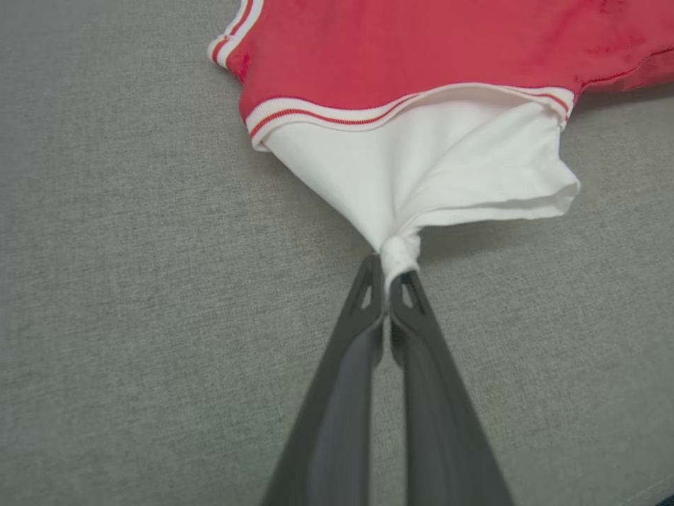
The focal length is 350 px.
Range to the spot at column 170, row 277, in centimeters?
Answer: 15.5
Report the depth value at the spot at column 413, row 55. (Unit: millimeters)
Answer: 204
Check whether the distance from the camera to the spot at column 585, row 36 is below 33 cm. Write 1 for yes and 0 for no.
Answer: 1
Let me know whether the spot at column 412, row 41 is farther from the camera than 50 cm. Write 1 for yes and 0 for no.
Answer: 0
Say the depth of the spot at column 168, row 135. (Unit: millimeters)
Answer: 183
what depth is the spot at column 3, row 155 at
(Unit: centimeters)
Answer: 17.9
